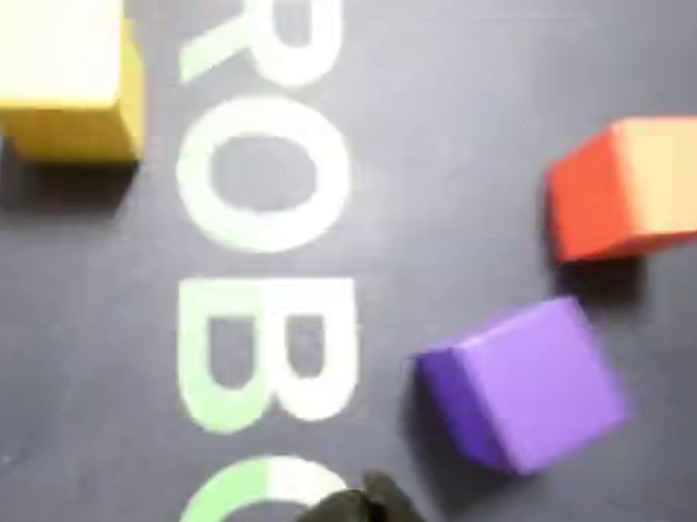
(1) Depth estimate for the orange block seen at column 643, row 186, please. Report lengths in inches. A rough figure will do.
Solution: Roughly 4 inches.
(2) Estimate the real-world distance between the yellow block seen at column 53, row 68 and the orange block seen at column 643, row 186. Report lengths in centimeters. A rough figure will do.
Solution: It comes to 12 centimeters.
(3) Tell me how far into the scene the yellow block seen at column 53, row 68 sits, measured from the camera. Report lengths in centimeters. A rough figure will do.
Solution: The depth is 9 centimeters.
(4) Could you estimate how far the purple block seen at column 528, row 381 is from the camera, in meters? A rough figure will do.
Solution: The camera is 0.10 meters from the purple block seen at column 528, row 381.
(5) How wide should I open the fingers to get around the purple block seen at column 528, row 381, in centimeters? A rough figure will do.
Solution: 4 centimeters or so.
